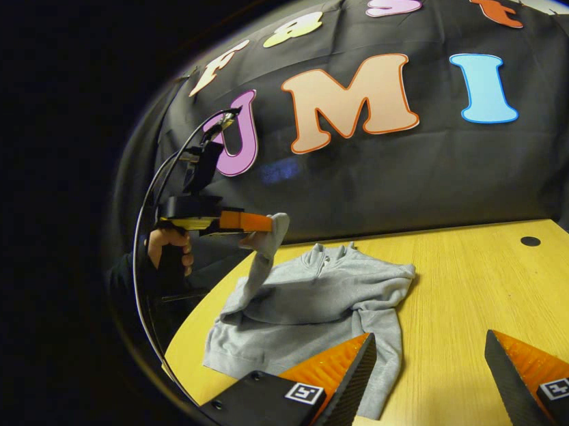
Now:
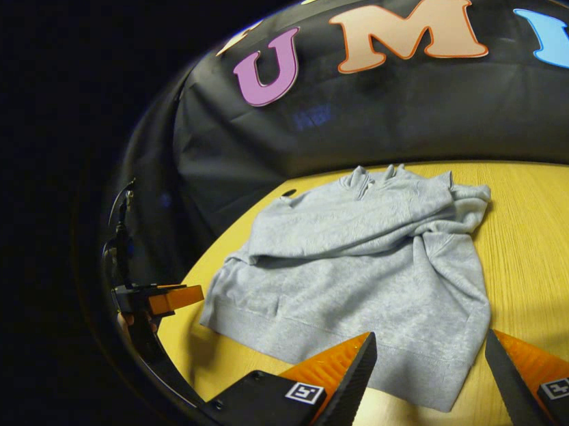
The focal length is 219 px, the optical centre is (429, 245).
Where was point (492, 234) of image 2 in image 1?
[414, 304]
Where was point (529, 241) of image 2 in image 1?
[441, 307]
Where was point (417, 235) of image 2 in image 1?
[354, 310]
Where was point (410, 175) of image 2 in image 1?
[356, 255]
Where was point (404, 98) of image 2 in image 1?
[349, 178]
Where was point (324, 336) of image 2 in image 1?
hidden
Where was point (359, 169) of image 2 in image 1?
[317, 247]
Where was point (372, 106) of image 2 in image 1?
[324, 186]
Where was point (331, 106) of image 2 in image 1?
[290, 183]
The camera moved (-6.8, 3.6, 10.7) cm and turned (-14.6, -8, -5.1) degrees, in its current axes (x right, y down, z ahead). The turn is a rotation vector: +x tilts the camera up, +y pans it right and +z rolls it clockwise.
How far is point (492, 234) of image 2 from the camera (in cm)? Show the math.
Same point in image 1: (414, 304)
Lens distortion: too large to triangulate
Depth by eye: about 29.8 cm
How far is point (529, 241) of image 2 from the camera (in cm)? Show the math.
Same point in image 1: (441, 307)
Lens distortion: too large to triangulate
Depth by eye: about 27.6 cm
